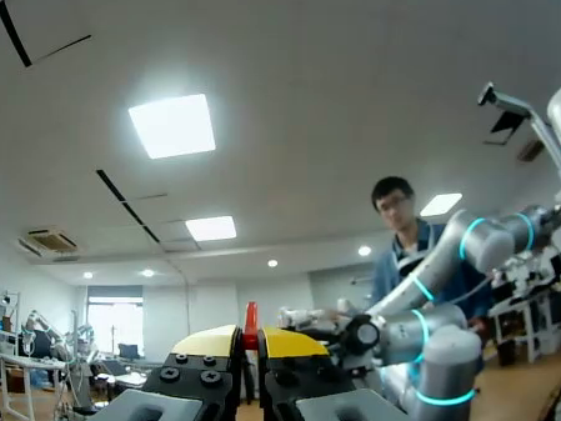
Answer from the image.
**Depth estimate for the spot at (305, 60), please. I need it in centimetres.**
~157.4 cm

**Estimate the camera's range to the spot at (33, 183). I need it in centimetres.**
~186.4 cm

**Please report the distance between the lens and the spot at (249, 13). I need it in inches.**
~47.4 in

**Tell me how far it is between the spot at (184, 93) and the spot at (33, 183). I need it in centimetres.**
~201.6 cm

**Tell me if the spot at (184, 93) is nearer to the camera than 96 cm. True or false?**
false

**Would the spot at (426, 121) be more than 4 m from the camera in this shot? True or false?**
false

